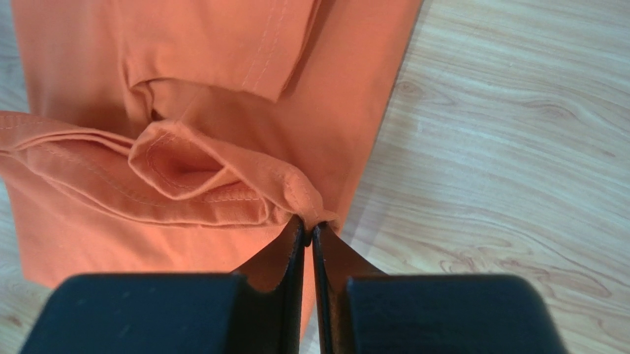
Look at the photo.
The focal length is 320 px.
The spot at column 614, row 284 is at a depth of 16.0 centimetres.
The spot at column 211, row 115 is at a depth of 16.8 centimetres.
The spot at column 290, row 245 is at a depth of 9.8 centimetres.
